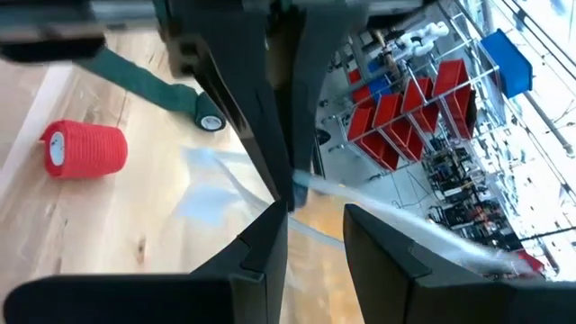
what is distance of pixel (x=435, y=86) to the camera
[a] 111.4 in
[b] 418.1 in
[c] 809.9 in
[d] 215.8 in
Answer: a
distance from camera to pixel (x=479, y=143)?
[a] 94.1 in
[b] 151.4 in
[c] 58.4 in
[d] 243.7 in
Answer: b
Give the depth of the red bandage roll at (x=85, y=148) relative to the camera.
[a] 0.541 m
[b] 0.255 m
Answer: b
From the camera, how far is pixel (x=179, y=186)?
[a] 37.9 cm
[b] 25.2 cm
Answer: a
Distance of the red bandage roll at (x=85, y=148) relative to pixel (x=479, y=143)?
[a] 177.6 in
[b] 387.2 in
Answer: a
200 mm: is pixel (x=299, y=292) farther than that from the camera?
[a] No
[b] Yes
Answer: b
